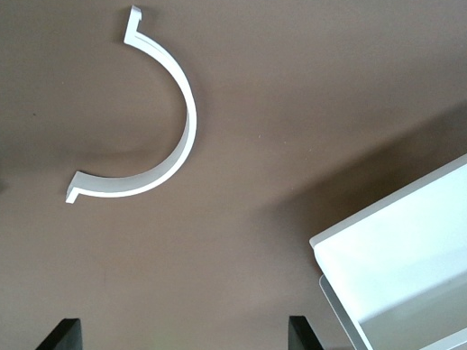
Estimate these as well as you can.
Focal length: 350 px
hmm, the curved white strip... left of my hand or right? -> left
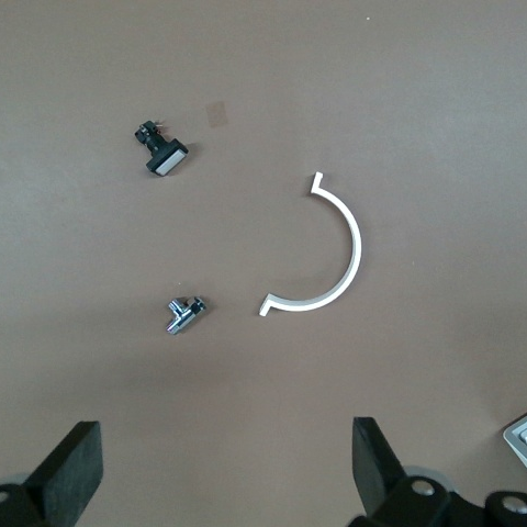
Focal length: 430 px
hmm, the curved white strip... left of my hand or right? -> right
